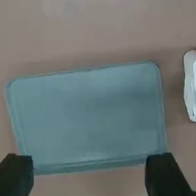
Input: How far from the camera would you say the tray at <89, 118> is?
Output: It's roughly 61.3 centimeters from the lens.
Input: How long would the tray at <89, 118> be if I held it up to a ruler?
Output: I make the tray at <89, 118> about 35.3 centimeters.
